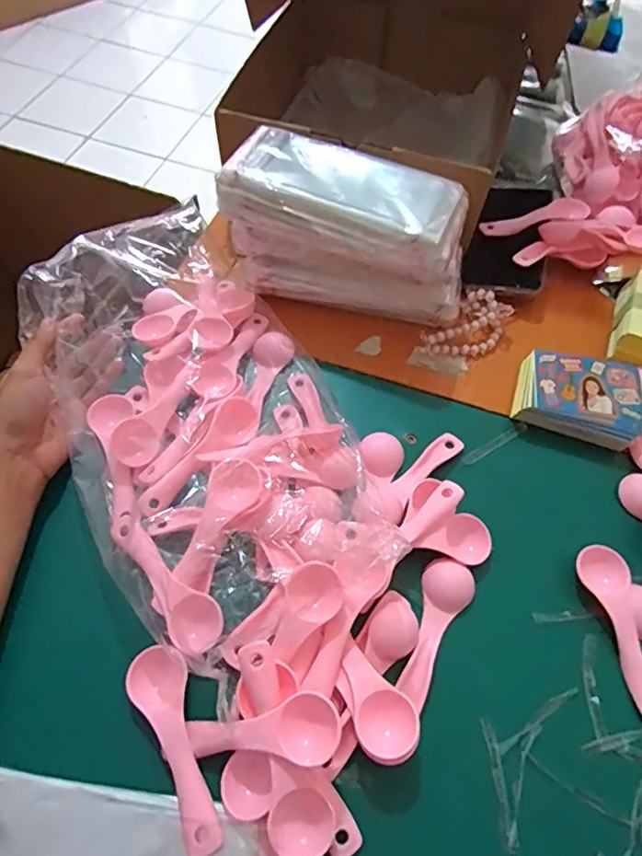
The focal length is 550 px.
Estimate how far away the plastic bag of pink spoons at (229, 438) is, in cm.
41.5
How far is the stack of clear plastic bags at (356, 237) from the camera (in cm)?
48.7
